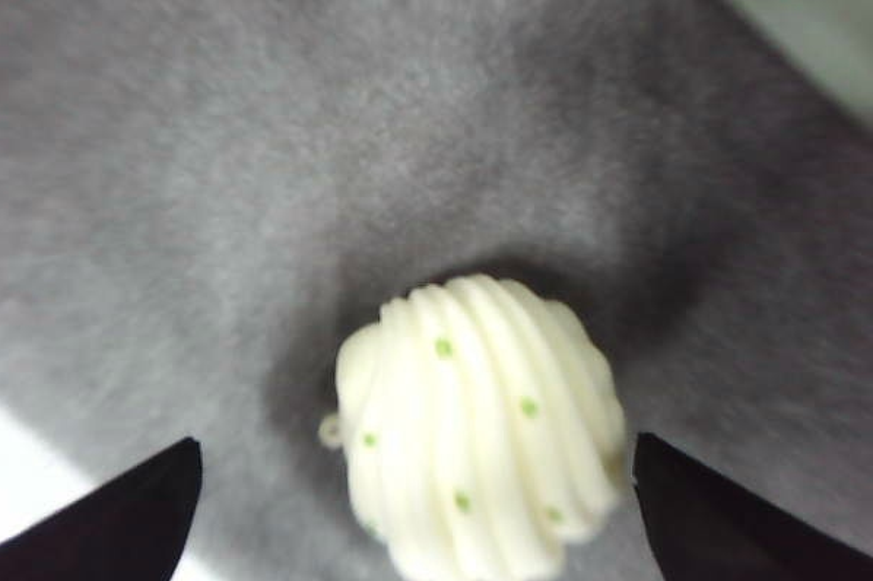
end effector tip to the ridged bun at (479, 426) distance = 0.9 inches
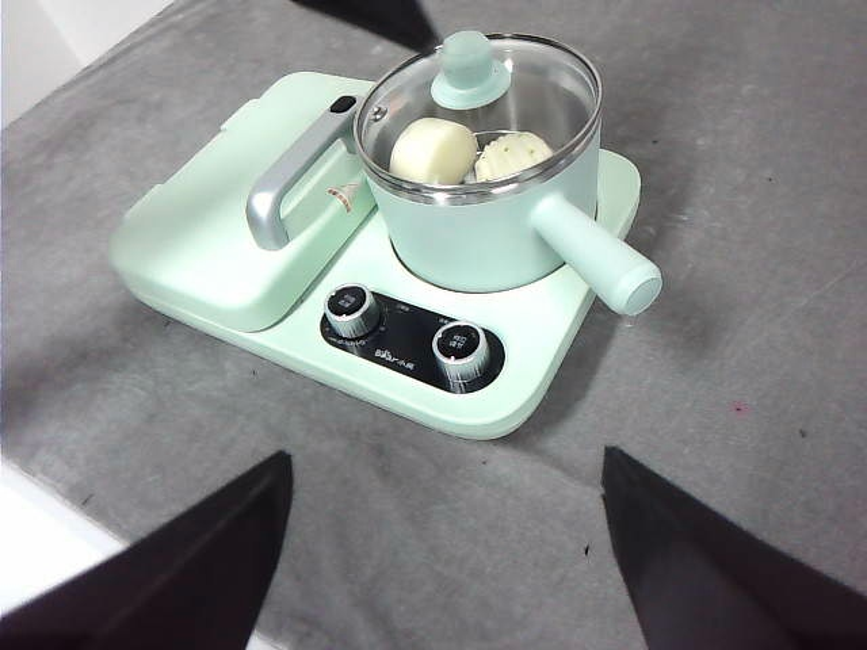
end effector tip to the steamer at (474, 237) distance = 10.2 inches
